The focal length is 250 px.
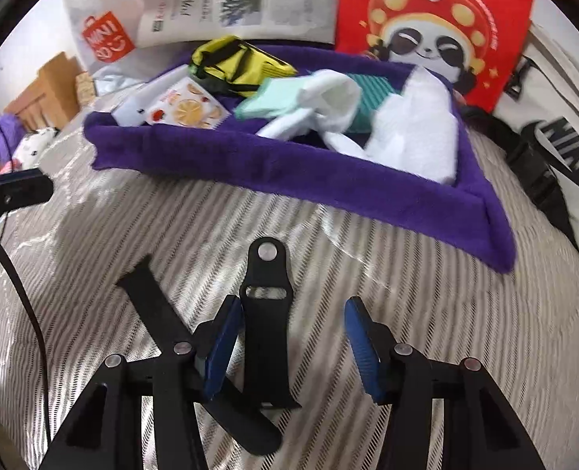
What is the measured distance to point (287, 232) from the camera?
0.146m

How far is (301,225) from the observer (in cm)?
14.8

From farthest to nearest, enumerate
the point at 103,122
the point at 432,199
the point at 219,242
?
the point at 103,122
the point at 219,242
the point at 432,199

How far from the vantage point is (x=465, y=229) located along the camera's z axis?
0.415 ft

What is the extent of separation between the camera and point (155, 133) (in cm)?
14.5

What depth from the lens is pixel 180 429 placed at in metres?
0.041

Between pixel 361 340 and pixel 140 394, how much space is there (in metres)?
0.086

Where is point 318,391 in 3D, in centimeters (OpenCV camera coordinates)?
(1.4, 7.6, 10.0)

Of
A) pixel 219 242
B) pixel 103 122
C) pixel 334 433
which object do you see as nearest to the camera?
pixel 334 433

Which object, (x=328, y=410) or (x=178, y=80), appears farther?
(x=178, y=80)

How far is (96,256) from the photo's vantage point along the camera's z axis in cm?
13.9

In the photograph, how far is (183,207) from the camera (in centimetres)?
15.8

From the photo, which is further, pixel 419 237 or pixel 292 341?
pixel 419 237

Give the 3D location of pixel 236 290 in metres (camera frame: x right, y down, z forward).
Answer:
(-0.029, 0.030, 0.128)

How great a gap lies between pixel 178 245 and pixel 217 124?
12.2cm

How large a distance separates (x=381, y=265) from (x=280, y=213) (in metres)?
0.069

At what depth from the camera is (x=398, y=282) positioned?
0.420 feet

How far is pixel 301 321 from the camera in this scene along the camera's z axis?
0.392 feet

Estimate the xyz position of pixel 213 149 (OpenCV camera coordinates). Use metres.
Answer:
(-0.049, -0.055, 0.145)

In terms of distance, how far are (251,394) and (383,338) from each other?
6.9 centimetres

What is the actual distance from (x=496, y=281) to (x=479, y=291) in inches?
0.90

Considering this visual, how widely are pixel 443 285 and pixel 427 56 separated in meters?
0.261

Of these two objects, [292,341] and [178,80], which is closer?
[292,341]
